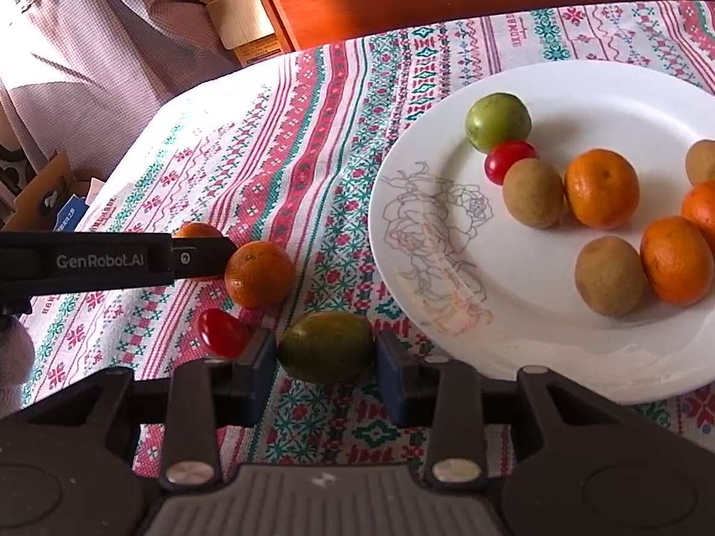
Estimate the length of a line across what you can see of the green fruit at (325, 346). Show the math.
Actual size ~ 2.3 cm
Opposite edges: (320, 311), (330, 382)
Size in pixels = sqrt((330 - 320)**2 + (382 - 311)**2) = 72 px
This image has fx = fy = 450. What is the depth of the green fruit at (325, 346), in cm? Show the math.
Distance = focal length * actual size / size in pixels = 450 * 2.3 / 72 = 14.4 cm
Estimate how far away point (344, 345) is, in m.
0.134
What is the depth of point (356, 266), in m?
0.206
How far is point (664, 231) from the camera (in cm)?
12.2
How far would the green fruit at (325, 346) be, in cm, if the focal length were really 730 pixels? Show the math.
Distance = focal length * actual size / size in pixels = 730 * 2.3 / 72 = 23.3 cm
